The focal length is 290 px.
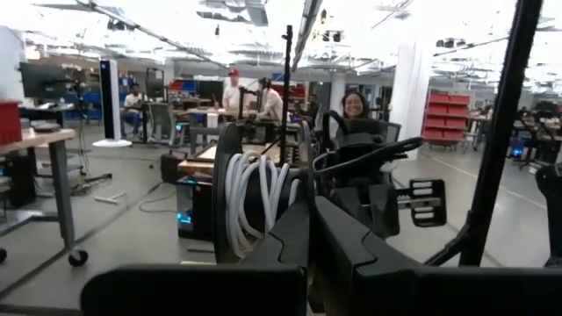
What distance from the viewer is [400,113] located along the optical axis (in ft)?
15.982

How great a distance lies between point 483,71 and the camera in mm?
4876

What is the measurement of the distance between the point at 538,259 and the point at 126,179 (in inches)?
191.53

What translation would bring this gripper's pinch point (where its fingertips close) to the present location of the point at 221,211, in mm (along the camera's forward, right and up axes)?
(6, -35, -2)

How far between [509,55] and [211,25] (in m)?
5.839

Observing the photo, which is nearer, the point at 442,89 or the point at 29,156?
the point at 29,156

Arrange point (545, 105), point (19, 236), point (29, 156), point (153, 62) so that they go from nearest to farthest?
point (19, 236)
point (29, 156)
point (545, 105)
point (153, 62)

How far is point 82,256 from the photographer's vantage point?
2140 millimetres

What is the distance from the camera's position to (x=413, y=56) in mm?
4651

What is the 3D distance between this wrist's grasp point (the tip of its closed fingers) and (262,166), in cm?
2.7

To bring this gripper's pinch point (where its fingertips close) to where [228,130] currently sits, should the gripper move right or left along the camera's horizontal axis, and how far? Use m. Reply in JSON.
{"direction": "left", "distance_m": 0.034}

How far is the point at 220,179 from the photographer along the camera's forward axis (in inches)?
4.63

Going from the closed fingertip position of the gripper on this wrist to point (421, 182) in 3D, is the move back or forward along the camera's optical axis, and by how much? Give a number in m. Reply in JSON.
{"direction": "forward", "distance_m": 0.218}

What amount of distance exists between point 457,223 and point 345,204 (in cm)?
338.5

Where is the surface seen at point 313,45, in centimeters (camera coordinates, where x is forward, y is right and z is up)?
(566.1, 62.1, 229.8)

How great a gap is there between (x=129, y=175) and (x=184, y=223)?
2126 mm

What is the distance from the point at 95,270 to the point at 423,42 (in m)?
5.207

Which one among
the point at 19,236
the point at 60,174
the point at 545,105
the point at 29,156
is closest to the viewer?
the point at 60,174

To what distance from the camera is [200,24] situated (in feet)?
18.166

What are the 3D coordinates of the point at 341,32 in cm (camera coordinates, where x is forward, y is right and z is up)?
(544.7, 112.2, 245.1)

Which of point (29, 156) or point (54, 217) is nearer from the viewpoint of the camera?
point (54, 217)

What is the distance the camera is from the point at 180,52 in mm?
5575

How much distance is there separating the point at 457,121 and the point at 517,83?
17.188 ft

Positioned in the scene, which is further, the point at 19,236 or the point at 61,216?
the point at 19,236

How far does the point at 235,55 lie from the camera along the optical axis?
5673 mm

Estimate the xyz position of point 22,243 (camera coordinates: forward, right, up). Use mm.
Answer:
(2341, -2163, -692)

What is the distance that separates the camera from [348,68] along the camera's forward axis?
5.575 m
